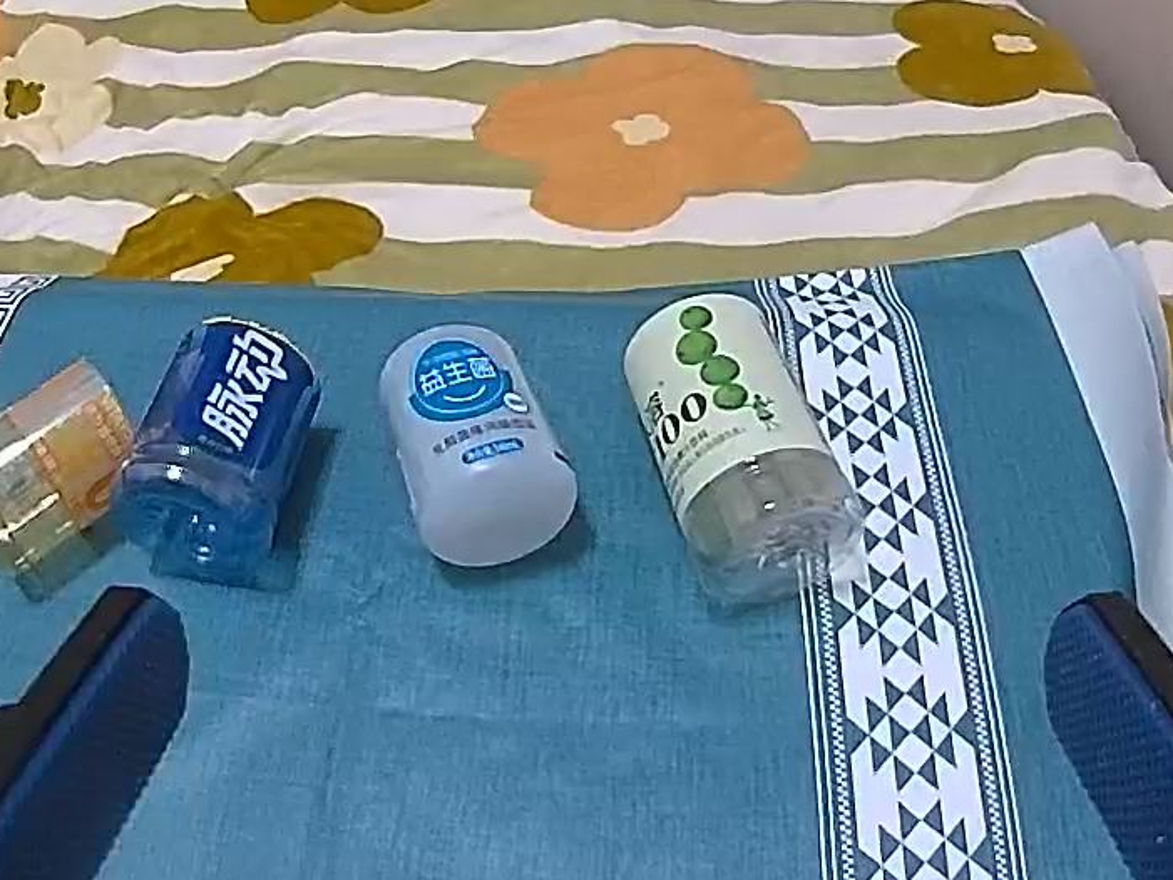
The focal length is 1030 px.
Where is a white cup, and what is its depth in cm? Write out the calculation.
Location: (474, 447)
Edge pixels: (413, 335), (523, 558)
Span in pixels = sqrt((523 - 413)^2 + (558 - 335)^2) = 249 px
Actual span ≈ 9.4 cm
Depth = focal length * actual span / span in pixels = 1030 * 9.4 / 249 = 38.9 cm
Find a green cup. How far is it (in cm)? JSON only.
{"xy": [738, 452], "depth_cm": 35.1}
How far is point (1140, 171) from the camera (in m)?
0.814
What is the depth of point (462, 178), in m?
0.878
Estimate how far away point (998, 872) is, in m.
0.289
